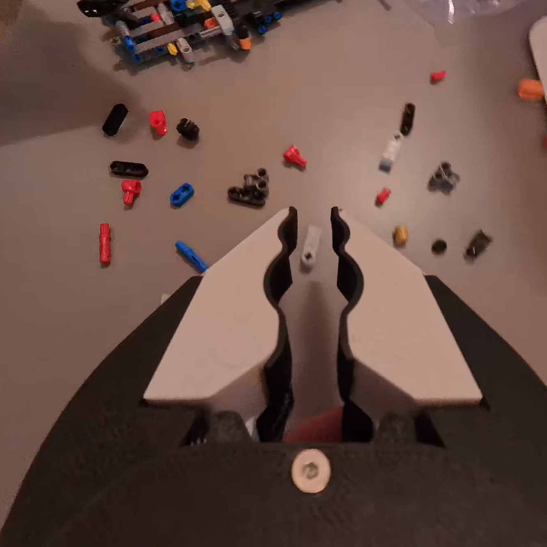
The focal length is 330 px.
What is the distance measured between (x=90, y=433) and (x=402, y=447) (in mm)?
53

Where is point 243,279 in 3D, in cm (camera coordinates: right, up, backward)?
(-0.7, -0.1, -9.4)

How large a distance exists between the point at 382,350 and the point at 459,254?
13.9cm

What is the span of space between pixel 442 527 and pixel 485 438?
1.9 centimetres

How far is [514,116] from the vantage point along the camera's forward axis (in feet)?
0.638

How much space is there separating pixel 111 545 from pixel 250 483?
18mm

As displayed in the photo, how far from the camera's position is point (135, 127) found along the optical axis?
0.738 feet

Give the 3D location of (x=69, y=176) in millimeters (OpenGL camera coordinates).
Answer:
(-125, 63, -220)

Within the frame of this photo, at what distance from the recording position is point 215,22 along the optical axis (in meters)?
0.229

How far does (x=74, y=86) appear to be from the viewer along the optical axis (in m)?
0.239

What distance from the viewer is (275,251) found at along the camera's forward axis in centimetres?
10.4

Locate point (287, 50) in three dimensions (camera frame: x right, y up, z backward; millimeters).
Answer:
(12, 165, -228)

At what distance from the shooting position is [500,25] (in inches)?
8.40

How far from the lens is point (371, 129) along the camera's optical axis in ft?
0.672

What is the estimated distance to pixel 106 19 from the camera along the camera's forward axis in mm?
236

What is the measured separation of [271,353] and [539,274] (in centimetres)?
18.0

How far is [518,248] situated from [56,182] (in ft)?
0.930

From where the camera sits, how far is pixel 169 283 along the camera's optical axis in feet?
0.641
